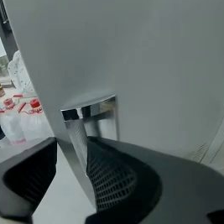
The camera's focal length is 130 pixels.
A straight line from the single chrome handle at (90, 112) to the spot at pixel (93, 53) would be 2 inches long.
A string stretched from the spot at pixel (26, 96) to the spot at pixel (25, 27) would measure 36 inches.
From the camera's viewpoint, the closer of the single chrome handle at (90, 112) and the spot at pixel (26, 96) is the single chrome handle at (90, 112).
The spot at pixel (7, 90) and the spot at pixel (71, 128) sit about 59 inches from each other.
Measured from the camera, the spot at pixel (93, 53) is 3 inches away.
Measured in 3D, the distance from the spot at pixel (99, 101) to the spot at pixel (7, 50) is 52 inches.
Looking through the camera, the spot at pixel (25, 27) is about 2 inches away.
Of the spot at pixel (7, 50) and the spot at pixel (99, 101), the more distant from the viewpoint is the spot at pixel (7, 50).
